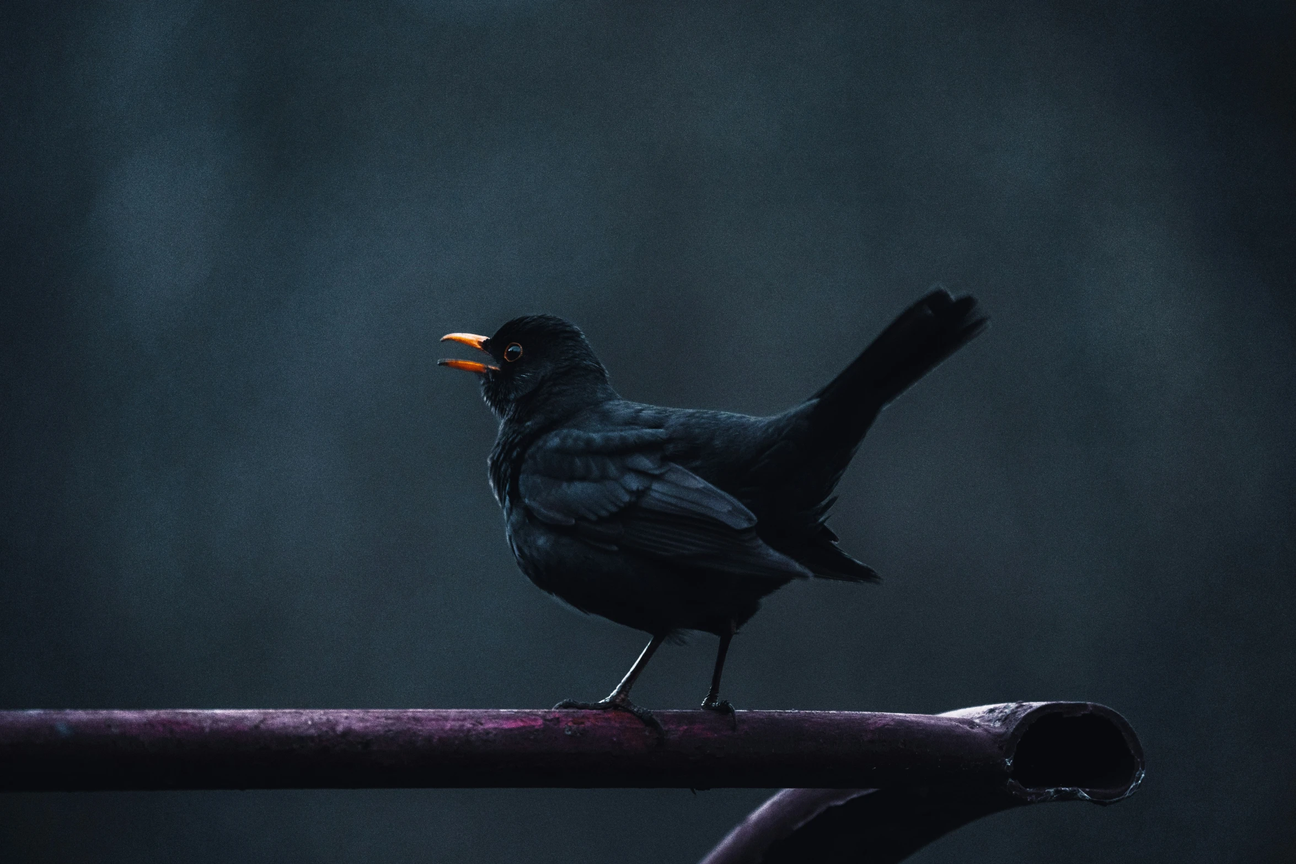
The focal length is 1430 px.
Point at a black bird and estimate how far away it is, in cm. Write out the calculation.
Location: (680, 481)
Opposite edges: (505, 512), (984, 325)
Size in pixels = √((984 - 505)² + (512 - 325)²) = 514 px
Physical size ≈ 18.5 cm
Distance = focal length · physical size / size in pixels = 1430 · 18.5 / 514 = 51.5 cm
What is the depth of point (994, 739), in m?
0.452
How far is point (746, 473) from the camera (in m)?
0.512
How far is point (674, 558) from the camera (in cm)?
49.9
